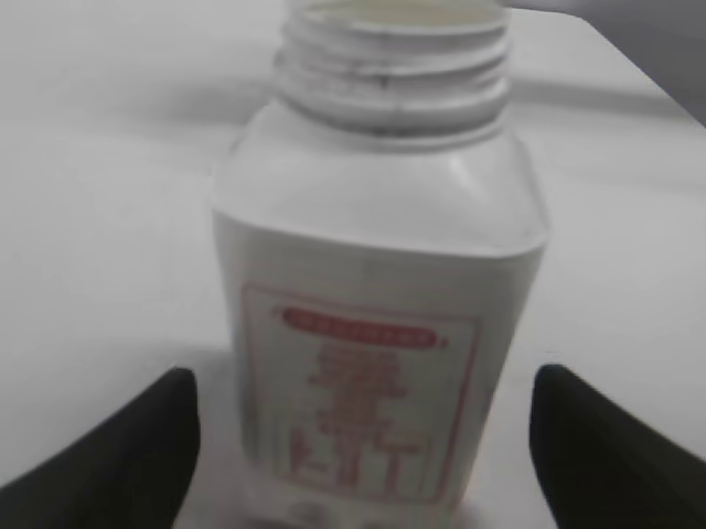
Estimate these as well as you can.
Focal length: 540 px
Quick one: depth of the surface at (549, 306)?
approximately 19.7 cm

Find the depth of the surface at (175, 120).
approximately 28.8 cm

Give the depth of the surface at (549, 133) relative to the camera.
approximately 31.8 cm

